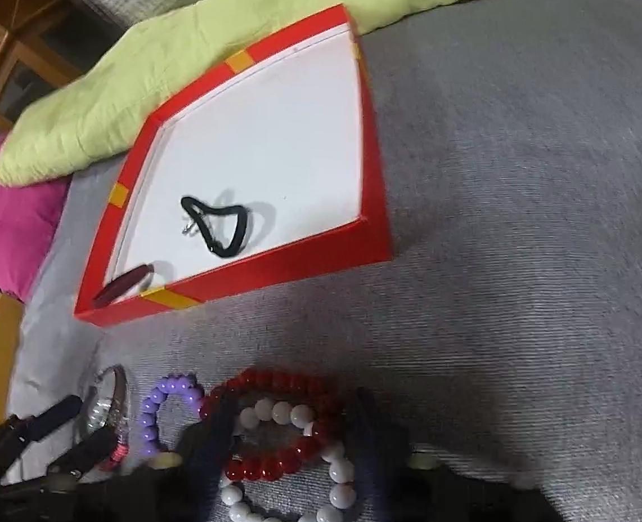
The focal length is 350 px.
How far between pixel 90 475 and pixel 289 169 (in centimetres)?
25.8

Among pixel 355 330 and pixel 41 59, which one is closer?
pixel 355 330

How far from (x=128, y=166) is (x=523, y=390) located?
0.390 m

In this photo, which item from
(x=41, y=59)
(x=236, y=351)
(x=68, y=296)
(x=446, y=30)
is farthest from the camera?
(x=41, y=59)

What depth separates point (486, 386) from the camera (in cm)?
10.5

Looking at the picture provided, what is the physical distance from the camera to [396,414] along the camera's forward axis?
11.5 cm

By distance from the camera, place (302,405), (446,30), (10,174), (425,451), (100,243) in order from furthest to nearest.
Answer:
(10,174) → (100,243) → (446,30) → (302,405) → (425,451)

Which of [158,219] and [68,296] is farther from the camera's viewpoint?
[68,296]

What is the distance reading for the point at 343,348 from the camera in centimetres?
13.8

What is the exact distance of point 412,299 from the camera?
0.444 feet

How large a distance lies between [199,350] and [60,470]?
0.117 metres

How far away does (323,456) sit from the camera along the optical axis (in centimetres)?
11.1

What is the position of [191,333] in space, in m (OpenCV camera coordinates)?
(-0.075, 0.041, 0.187)

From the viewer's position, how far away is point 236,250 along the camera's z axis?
0.187m

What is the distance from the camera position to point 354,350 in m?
0.135

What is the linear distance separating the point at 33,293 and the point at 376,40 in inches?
22.30

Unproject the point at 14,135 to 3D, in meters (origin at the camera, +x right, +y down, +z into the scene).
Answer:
(-0.518, -0.246, 0.396)

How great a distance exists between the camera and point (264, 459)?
0.117 meters

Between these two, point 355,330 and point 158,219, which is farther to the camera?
point 158,219

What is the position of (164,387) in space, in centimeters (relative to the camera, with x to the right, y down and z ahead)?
(-8.6, 6.8, 16.7)

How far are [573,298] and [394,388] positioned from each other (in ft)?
0.256

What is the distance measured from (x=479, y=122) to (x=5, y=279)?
2.297ft

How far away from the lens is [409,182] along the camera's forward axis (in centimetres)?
16.5
